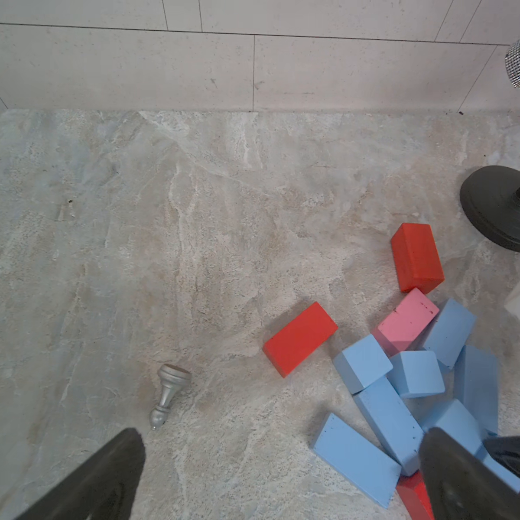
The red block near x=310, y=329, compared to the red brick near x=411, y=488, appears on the left side in the image.
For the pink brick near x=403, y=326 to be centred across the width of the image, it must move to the left.
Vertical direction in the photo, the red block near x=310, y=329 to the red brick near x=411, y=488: down.
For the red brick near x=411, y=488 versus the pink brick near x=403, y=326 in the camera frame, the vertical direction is down.
